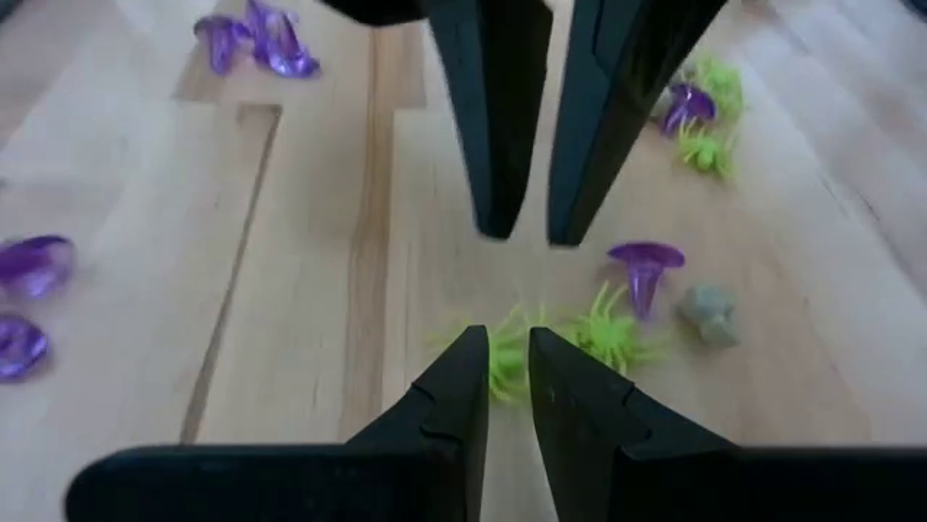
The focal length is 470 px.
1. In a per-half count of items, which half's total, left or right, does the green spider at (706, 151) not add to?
left
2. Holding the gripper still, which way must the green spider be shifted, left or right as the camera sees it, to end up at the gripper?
left
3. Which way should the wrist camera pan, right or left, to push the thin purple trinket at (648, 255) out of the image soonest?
left
